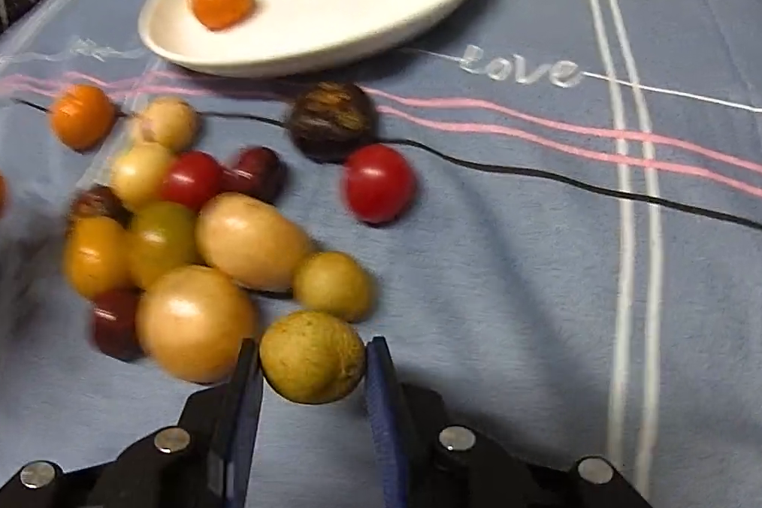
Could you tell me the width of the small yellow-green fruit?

Approx. 2.6cm.

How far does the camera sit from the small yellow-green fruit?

Approx. 10.9cm.

